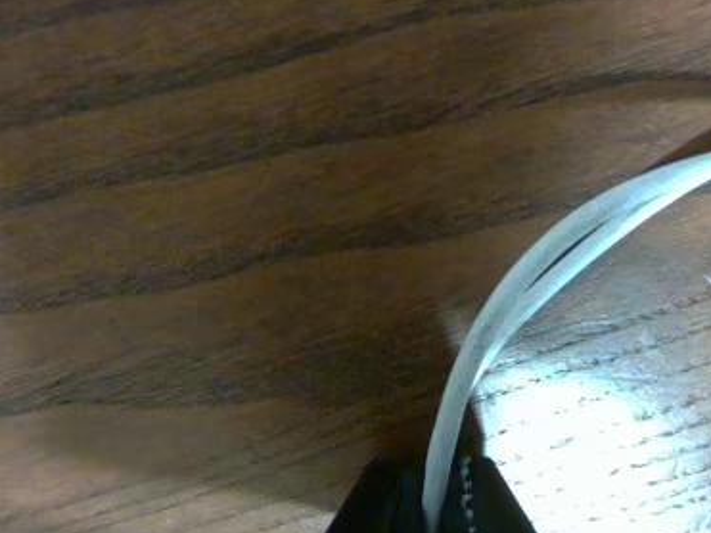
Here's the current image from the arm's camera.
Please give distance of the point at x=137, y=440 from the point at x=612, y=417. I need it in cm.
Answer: 7.1
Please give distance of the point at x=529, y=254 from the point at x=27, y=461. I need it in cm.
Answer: 8.0
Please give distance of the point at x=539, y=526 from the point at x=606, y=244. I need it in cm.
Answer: 4.7
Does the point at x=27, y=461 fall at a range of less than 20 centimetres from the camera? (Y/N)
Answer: Y
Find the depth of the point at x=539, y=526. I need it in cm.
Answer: 9.6
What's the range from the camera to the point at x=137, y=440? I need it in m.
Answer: 0.096
